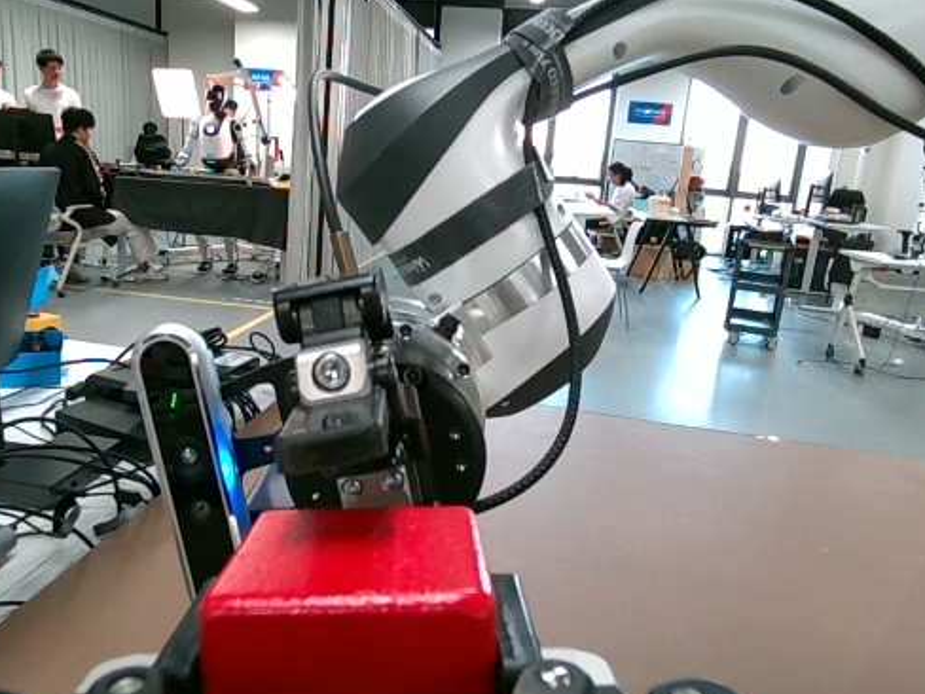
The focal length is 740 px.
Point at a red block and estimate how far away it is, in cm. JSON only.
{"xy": [351, 651], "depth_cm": 11.3}
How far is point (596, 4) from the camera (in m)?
0.404
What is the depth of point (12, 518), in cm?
83.2
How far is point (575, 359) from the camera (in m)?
0.406
